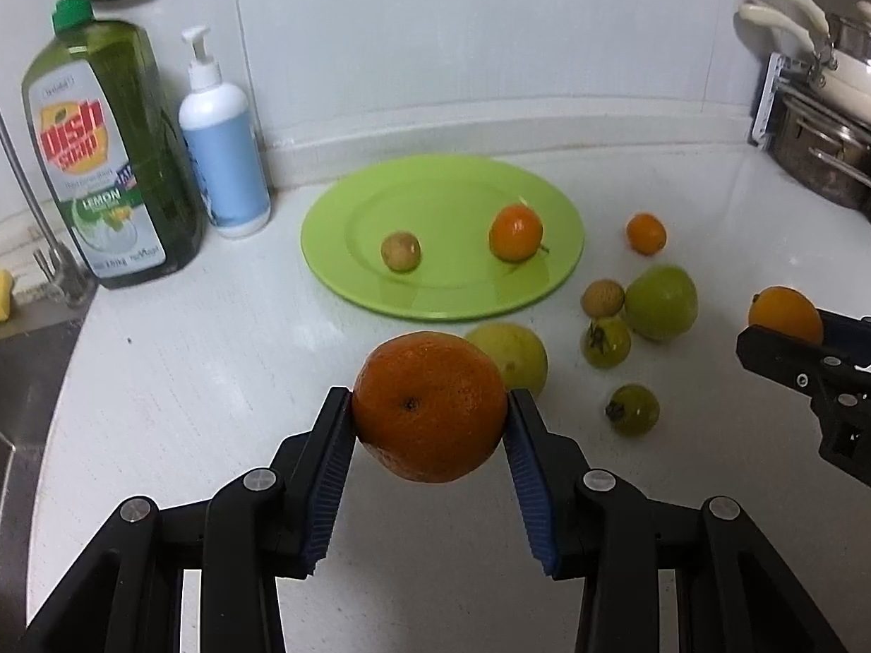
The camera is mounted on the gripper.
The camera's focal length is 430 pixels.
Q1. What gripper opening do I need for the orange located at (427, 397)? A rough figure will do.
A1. 0.04 metres

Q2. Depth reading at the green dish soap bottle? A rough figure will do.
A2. 0.23 metres

